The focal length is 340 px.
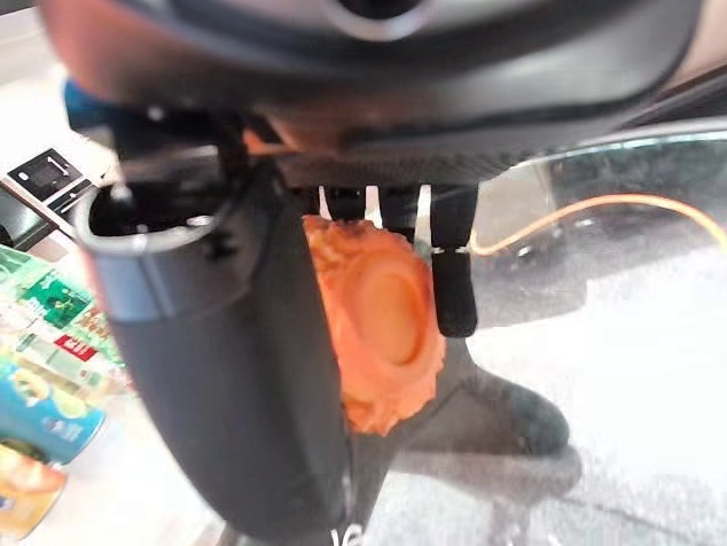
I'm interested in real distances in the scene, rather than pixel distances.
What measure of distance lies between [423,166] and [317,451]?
6.2 centimetres

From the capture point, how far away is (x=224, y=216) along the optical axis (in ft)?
0.167

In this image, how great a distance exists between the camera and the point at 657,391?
12.0 centimetres

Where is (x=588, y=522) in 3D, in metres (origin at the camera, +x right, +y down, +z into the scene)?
(0.070, 0.078, 0.105)

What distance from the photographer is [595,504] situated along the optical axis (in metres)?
0.107

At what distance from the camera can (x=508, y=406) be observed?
0.480 feet

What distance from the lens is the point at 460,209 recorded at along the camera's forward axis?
12.0 centimetres

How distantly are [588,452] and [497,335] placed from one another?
0.221 ft

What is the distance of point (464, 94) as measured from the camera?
4.6 cm

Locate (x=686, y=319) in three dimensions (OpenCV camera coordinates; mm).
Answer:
(122, 18, 130)

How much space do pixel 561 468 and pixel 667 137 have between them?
0.204m

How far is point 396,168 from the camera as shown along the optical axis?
0.066m

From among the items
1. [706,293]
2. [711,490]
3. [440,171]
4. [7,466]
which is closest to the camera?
[440,171]

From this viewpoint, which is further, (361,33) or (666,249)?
(666,249)

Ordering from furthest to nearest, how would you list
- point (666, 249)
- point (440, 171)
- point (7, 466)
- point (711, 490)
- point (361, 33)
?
1. point (7, 466)
2. point (666, 249)
3. point (711, 490)
4. point (440, 171)
5. point (361, 33)

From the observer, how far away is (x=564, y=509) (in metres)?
0.110

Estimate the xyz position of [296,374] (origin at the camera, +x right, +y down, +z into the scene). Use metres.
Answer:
(-0.013, 0.019, 0.064)

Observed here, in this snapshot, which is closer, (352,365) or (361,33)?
(361,33)

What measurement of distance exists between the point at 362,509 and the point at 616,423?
0.357ft

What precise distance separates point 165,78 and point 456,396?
0.162m

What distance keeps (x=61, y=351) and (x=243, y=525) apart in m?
0.447

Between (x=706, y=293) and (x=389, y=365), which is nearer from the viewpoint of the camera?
(x=389, y=365)

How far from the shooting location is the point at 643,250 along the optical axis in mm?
163
